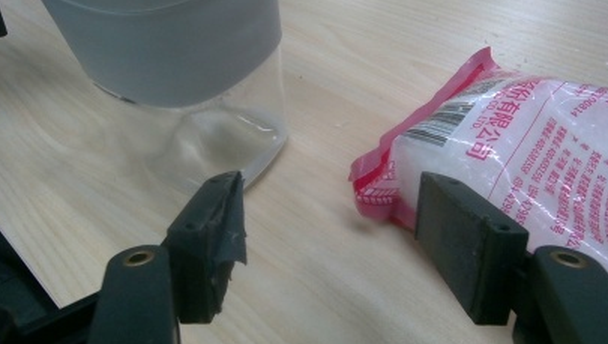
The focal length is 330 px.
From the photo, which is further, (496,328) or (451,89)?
(451,89)

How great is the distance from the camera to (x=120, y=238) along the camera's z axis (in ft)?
0.54

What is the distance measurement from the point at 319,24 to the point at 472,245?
0.25 metres

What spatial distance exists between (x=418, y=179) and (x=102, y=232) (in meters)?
0.16

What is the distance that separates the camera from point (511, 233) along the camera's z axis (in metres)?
0.07

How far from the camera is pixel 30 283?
6.12 inches

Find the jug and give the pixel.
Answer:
[177,65]

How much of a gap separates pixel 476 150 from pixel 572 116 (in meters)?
0.05

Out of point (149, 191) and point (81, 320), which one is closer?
point (81, 320)

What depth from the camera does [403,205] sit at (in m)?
0.15

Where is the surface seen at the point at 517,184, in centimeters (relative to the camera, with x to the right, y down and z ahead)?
(7.7, 0.4, 11.9)

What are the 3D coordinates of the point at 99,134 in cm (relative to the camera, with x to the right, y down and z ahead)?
(-13.2, -2.4, 20.8)

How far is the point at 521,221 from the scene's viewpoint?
0.11m

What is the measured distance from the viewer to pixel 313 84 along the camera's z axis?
0.763 feet

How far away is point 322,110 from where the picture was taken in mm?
216

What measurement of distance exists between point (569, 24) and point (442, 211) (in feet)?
0.97

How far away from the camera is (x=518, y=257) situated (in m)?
0.07

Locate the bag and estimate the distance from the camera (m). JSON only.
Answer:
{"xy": [523, 141], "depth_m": 0.126}

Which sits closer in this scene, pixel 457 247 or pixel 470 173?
pixel 457 247
